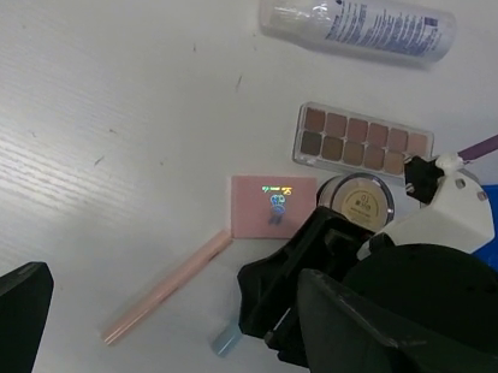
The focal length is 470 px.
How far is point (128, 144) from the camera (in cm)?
37.4
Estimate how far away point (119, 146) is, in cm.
37.2
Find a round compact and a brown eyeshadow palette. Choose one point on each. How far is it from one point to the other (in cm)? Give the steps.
Round compact: pixel (356, 195), depth ≈ 39.2 cm
Brown eyeshadow palette: pixel (336, 140), depth ≈ 40.9 cm
Offset across the image ≈ 5.0 cm
Depth offset = 40.9 − 39.2 = 1.7 cm
Straight-line distance = √(offset across the image² + depth offset²) = √(5.0² + 1.7²) = 5.3 cm
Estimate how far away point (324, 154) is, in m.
0.41
